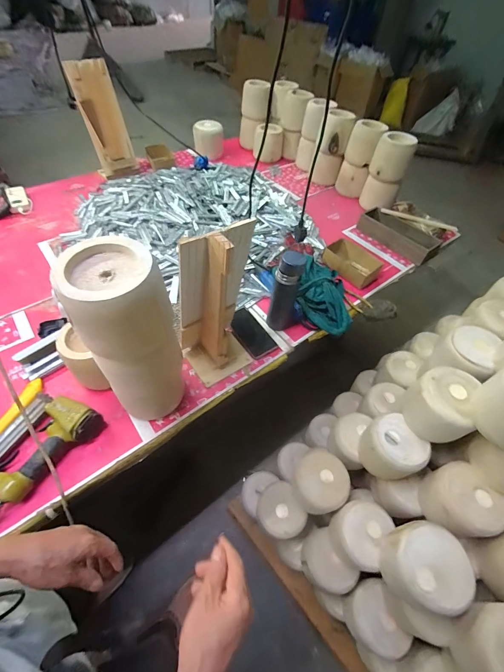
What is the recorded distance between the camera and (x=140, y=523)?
3.557ft

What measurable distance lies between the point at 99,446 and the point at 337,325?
2.106 ft

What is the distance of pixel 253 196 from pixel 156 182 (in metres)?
0.380

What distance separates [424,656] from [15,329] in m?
1.271

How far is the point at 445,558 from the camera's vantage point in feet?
1.750

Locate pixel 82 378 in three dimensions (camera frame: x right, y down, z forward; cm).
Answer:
(-37.3, 9.3, 65.1)

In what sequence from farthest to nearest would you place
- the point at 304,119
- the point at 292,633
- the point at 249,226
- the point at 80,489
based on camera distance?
the point at 304,119 → the point at 292,633 → the point at 80,489 → the point at 249,226

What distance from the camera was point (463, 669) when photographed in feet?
1.854

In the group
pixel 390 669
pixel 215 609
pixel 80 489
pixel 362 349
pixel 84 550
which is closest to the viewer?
pixel 215 609

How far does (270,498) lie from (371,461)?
31.1cm

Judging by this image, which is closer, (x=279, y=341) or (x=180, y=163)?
(x=279, y=341)

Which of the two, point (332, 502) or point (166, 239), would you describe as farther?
point (166, 239)

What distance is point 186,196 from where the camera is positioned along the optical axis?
1.055 m

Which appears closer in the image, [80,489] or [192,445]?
[80,489]

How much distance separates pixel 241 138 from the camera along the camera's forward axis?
1621 mm

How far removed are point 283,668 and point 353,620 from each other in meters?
0.407

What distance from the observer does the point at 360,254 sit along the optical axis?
1044 mm

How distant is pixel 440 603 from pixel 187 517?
0.863 meters

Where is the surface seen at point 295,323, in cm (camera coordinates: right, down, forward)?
(12.3, -3.5, 84.4)

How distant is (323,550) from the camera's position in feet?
2.464

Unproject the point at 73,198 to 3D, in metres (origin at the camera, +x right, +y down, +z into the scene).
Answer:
(-0.718, -0.553, 1.188)

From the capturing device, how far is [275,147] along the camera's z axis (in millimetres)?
1510

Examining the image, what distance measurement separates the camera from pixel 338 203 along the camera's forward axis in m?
1.284
